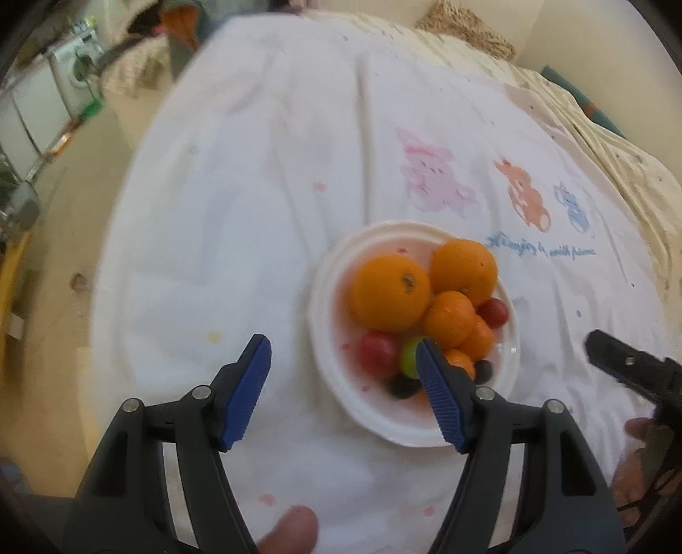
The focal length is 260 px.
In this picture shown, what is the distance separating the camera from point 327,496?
0.443 ft

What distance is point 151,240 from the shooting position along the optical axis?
178 mm

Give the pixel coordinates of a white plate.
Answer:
(328, 341)

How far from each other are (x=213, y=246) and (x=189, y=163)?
3.76 inches

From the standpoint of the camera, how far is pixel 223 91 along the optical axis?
0.249 metres

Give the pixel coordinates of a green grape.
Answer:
(409,356)

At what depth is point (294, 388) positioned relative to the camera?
0.170 m

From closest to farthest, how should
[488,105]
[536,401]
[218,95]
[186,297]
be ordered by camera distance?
[186,297]
[536,401]
[218,95]
[488,105]

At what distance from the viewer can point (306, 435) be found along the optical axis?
0.516 feet

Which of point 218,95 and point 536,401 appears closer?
point 536,401

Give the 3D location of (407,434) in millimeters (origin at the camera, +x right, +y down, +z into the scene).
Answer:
(45, 111, 153)

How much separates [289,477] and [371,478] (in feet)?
0.196

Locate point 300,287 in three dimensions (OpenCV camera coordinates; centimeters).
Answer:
(-3.3, 1.1, 20.3)

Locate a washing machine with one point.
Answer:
(77, 68)

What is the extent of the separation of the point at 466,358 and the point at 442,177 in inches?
9.13

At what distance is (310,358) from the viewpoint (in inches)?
7.14

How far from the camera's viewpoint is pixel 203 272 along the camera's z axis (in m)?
0.180

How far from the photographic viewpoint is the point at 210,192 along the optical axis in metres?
0.206

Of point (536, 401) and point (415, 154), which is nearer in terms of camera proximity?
point (536, 401)

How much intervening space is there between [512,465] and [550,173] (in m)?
0.522
